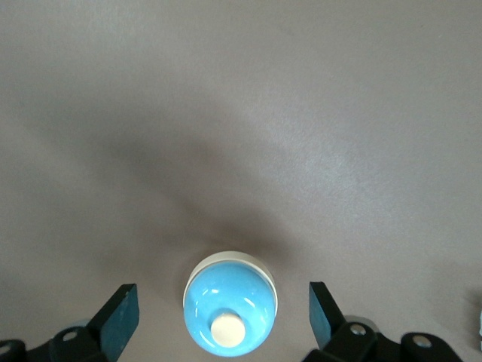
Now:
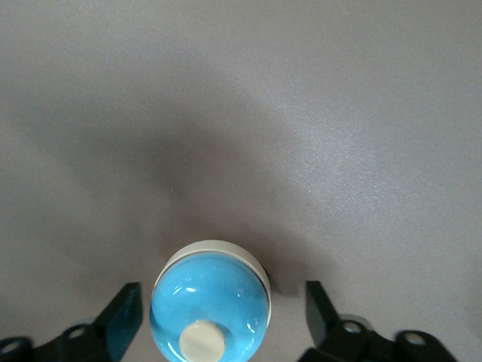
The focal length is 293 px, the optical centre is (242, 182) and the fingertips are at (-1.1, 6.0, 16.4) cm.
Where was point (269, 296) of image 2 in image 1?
[275, 294]
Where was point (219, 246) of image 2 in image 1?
[236, 256]
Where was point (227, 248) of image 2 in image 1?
[241, 257]
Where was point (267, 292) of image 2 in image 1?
[274, 291]
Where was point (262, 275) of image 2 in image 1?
[269, 277]
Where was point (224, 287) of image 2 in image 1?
[242, 288]
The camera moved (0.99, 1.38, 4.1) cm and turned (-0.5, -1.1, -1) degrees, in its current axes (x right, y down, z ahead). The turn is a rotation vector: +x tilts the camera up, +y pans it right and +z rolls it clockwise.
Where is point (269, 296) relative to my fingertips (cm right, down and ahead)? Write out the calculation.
In image 1: (275, 294)
Lens distortion: small, but the parallax is too slight for a reliable depth
Depth by eye ≈ 15.1 cm
Right of the camera = (x − centre x) × depth ÷ focal length = (269 − 242) × 15.1 ÷ 293 = 1.4 cm
Down from the camera = (y − centre y) × depth ÷ focal length = (296 − 182) × 15.1 ÷ 293 = 5.9 cm
Offset = (right, down, depth) − fingertips = (1.4, 5.9, 15.1) − (-1.1, 6.0, 16.4) = (2.5, -0.1, -1.3) cm
Between the fingers? maybe
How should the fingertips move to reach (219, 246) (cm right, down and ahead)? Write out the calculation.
In image 1: (236, 256)
Lens distortion: small
Without the rotation = (236, 256) rotated by (0.5, 1.1, 1) degrees = (240, 253)
Parallax in x = 240 − 219 = 21 px
Pixels from centre = 240 − 242 = -2 px
Depth = (focal length × move right − pixels from centre × move ahead) ÷ parallax = (293 × 0.99 − (-2) × 4.1) ÷ 21 = (290.07 − (-8.2)) ÷ 21 = 298.27 ÷ 21 = 14.2 cm
Right of the camera = (x − centre x) × depth ÷ focal length = (219 − 242) × 14.2 ÷ 293 = -1.1 cm
Down from the camera = (y − centre y) × depth ÷ focal length = (246 − 182) × 14.2 ÷ 293 = 3.1 cm
Offset = (right, down, depth) − fingertips = (-1.1, 3.1, 14.2) − (-1.1, 6.0, 16.4) = (0.0, -2.9, -2.2) cm
Between the fingers? no
